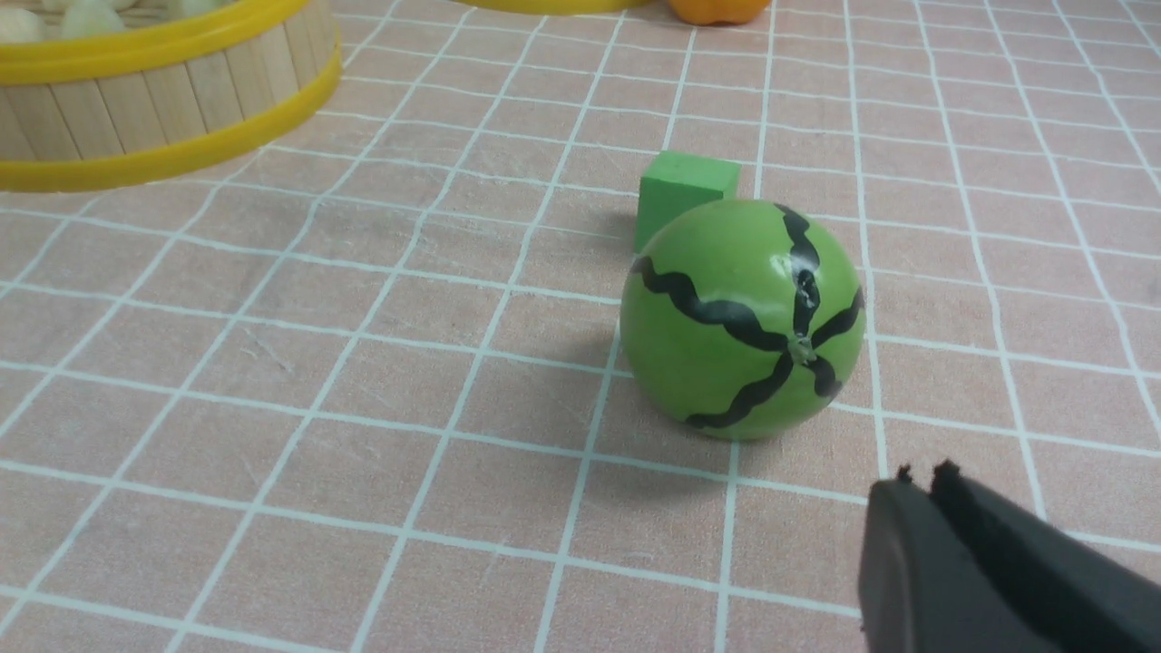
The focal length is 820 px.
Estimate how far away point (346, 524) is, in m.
0.25
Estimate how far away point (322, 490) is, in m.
0.26
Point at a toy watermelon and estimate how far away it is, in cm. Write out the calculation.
Location: (744, 316)
Edge pixels: (632, 267), (852, 368)
Size in the image = sqrt((852 - 632)**2 + (368 - 267)**2) = 242 px
Physical size ~ 7.1 cm
Depth = focal length * physical size / size in the image = 820 * 7.1 / 242 = 24.1 cm
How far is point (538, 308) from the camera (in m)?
0.32
